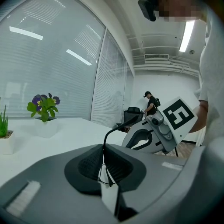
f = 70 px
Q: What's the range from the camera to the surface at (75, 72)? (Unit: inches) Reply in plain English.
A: In this image, the depth of the surface at (75, 72) is roughly 19.3in.
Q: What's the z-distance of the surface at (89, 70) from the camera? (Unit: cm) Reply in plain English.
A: From where the picture was taken, the surface at (89, 70) is about 62.7cm away.
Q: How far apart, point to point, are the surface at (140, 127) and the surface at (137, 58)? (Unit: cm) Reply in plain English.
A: The direct distance between the surface at (140, 127) and the surface at (137, 58) works out to 337.2cm.
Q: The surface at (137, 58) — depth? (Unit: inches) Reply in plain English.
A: From where the picture was taken, the surface at (137, 58) is about 92.5in away.
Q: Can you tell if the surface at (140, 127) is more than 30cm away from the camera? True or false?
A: False
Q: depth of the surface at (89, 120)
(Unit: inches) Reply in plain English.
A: The surface at (89, 120) has a depth from the camera of 29.4in.
